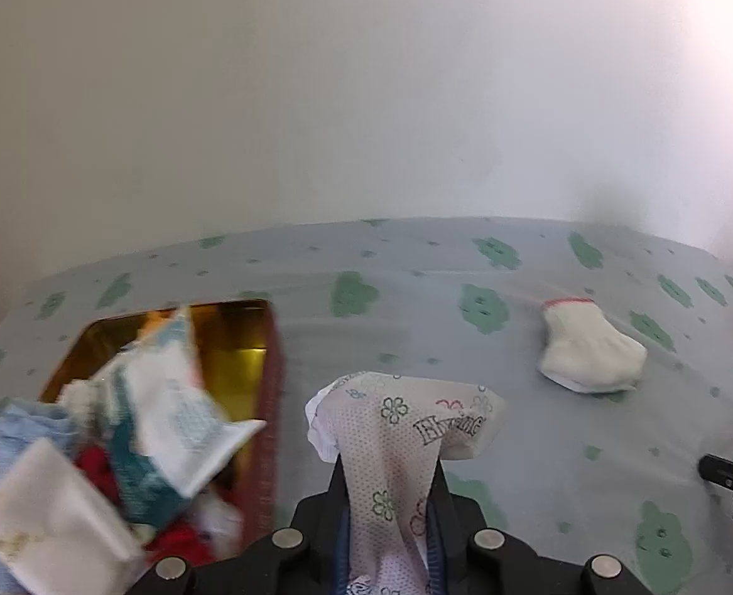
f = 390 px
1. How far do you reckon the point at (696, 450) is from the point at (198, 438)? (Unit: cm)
33.3 cm.
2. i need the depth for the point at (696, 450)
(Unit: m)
0.193 m.
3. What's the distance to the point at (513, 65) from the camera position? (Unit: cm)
37.6 cm.
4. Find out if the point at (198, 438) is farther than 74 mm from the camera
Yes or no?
Yes.
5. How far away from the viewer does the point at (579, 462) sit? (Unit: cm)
20.3 cm.
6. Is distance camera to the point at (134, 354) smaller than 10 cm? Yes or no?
No.
